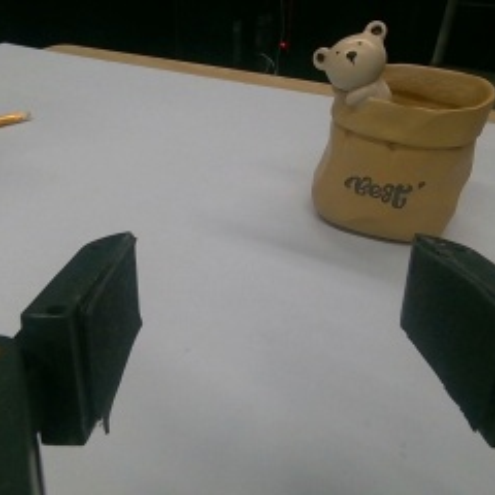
[INFO] the tan pot depth from viewpoint: 22.1 centimeters
[INFO] approx. length of the tan pot: 10.2 centimeters
[INFO] true width of the tan pot: 7.2 centimeters
